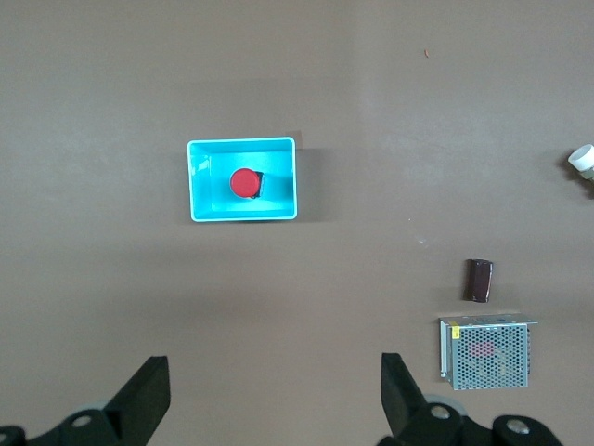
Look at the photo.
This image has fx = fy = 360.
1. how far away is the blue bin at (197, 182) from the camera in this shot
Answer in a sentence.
The distance between the lens and the blue bin at (197, 182) is 50 cm.
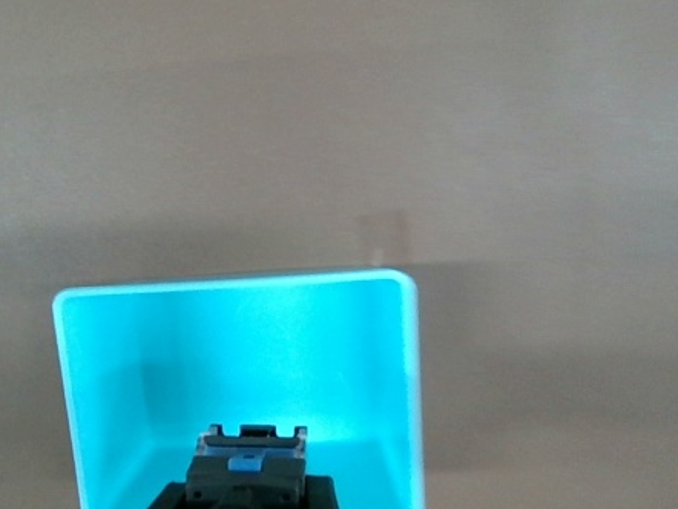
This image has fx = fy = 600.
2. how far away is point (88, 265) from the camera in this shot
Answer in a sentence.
The distance between the lens and point (88, 265) is 30 cm.
